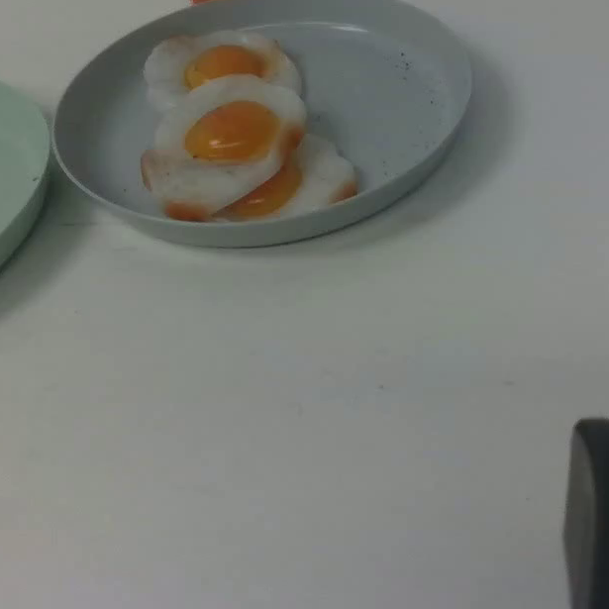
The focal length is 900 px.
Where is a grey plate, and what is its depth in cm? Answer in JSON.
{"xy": [378, 55], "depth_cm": 43.7}
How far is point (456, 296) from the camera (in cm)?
32.2
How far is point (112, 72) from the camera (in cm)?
43.3
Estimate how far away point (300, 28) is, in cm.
46.2
